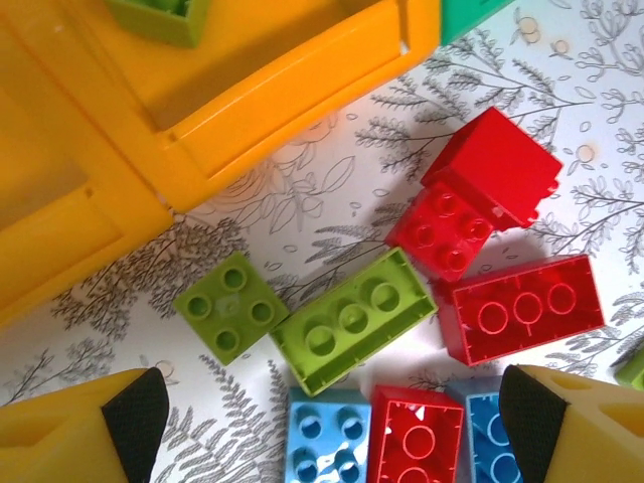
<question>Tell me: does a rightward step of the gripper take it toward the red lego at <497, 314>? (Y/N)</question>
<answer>Y</answer>
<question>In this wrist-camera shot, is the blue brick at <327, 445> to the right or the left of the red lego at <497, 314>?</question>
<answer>left</answer>
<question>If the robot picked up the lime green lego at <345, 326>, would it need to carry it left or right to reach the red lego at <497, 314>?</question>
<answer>right</answer>
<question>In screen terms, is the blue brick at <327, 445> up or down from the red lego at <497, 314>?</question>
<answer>down</answer>
